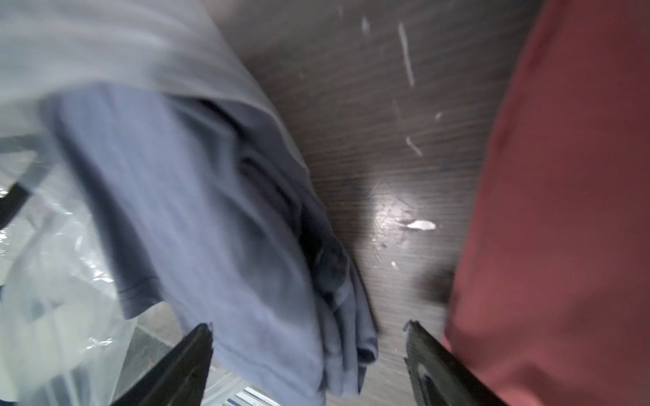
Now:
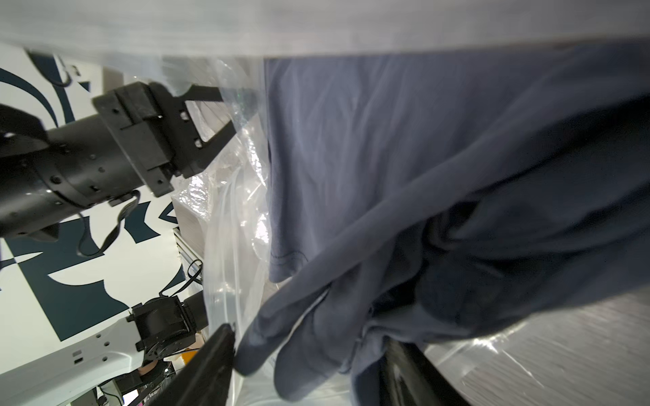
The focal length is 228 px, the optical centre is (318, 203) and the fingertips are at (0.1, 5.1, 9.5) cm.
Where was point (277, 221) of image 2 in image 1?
[113, 255]
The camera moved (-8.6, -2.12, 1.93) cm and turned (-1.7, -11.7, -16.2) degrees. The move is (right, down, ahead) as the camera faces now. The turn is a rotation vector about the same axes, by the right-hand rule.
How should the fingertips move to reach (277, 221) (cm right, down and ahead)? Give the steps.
Same point in image 1: (113, 255)
Lens distortion: small
Corrected for the turn = (113, 255) rotated by (1.7, 11.7, 16.2) degrees = (181, 197)
Disparity in x = 181 - 277 = -96 px
Pixels from centre = 181 - 318 = -137 px
Depth = (focal length * move right - pixels from centre * move ahead) / disparity = (228 * (-8.6) - (-137) * 1.93) / (-96) = (-1960.8 - (-264.41)) / (-96) = -1696.39 / (-96) = 17.7 cm
Right of the camera = (x - centre x) * depth / focal length = (277 - 318) * 17.7 / 228 = -3.2 cm
Down from the camera = (y - centre y) * depth / focal length = (221 - 203) * 17.7 / 228 = 1.4 cm
Offset = (right, down, depth) - fingertips = (-3.2, 1.4, 17.7) - (0.1, 5.1, 9.5) = (-3.3, -3.7, 8.2) cm
Would closing now pinch that exact spot? no
